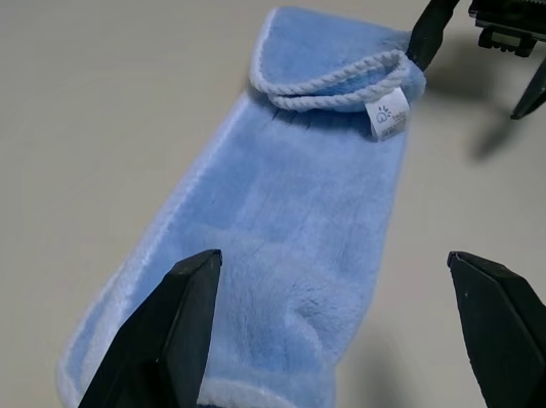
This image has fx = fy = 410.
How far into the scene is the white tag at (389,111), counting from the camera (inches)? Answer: About 9.1 inches.
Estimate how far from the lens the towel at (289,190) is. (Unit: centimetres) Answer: I'd say 21.7 centimetres.
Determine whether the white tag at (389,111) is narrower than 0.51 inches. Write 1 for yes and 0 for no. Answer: 0
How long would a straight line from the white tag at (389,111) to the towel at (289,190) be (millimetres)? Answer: Around 75 millimetres.
